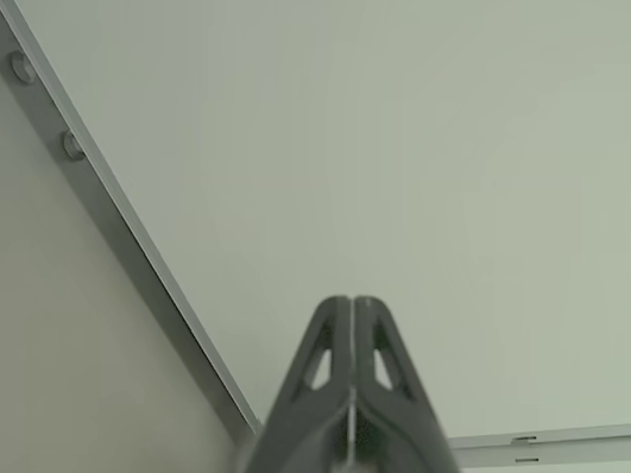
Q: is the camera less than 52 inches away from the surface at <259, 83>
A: yes
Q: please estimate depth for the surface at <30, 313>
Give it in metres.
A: The depth is 0.627 metres.
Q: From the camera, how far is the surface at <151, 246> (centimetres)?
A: Estimated at 73.0 centimetres.
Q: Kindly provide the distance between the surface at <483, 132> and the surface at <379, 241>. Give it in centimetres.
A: About 16.9 centimetres, straight-line.
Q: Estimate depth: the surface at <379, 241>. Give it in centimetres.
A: Around 66.6 centimetres.
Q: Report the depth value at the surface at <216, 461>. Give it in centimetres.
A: Its depth is about 89.8 centimetres.
